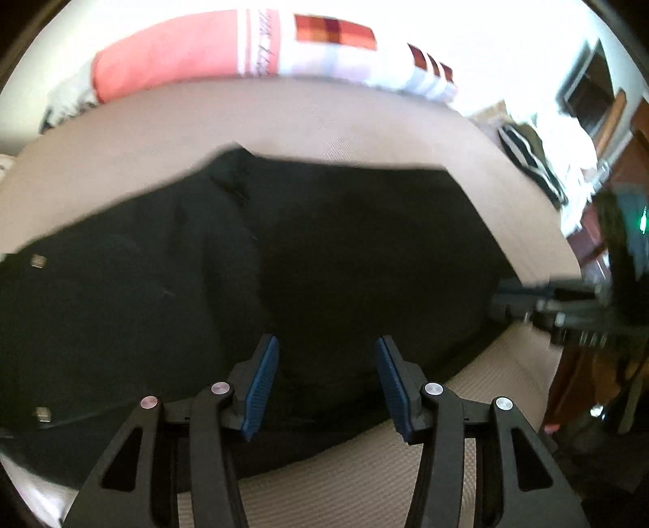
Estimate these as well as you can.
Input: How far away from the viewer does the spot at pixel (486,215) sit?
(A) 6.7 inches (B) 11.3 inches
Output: B
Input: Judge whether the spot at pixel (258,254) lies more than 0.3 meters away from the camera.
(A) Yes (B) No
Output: B
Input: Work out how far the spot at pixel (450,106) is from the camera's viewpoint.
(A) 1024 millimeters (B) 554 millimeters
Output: B
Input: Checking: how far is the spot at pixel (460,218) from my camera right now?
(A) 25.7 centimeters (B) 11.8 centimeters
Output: A
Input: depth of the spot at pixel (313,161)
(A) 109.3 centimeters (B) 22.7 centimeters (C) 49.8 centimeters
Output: B
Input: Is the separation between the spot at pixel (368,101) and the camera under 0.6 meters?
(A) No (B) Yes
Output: B
